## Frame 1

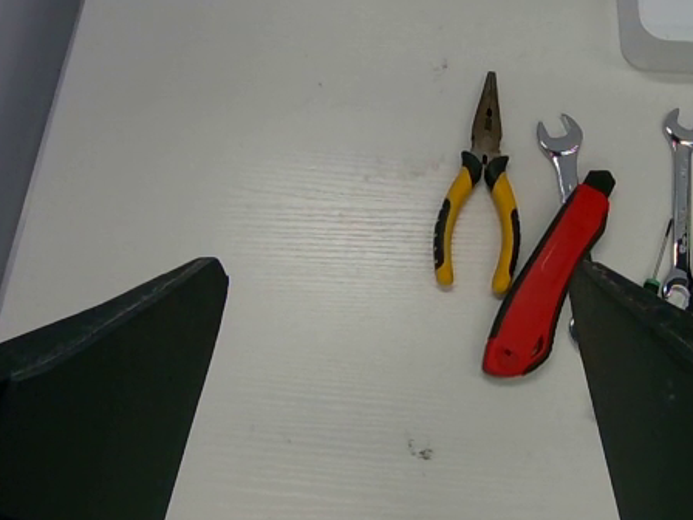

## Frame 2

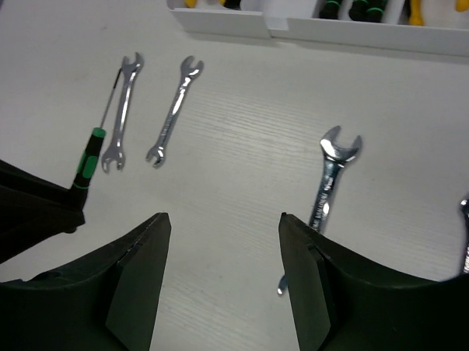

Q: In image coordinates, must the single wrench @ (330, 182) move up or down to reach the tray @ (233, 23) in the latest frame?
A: up
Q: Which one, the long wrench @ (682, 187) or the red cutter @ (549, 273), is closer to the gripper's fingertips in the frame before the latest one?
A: the red cutter
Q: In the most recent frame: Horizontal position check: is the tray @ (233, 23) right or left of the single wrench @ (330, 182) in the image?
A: left
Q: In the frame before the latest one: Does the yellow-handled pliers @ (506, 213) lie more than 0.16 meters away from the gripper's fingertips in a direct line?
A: yes
